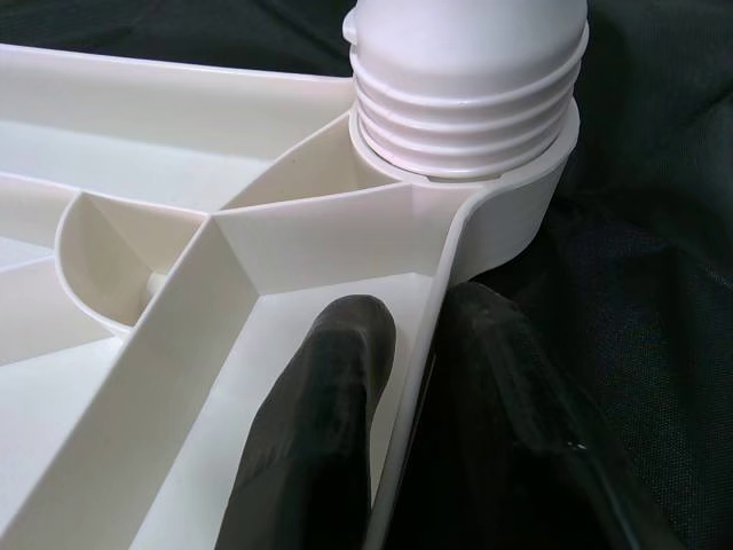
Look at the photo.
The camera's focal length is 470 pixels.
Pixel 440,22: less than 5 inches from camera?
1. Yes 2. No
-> 1.
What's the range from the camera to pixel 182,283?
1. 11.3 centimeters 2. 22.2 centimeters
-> 1.
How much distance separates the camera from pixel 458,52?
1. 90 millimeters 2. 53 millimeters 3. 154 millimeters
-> 1.
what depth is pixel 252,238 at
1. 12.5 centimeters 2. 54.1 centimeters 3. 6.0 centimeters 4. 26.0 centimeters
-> 1.
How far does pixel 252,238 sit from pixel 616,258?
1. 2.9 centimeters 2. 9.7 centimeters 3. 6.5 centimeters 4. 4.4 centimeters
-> 2.
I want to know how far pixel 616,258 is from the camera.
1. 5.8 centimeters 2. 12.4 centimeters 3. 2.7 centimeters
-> 2.
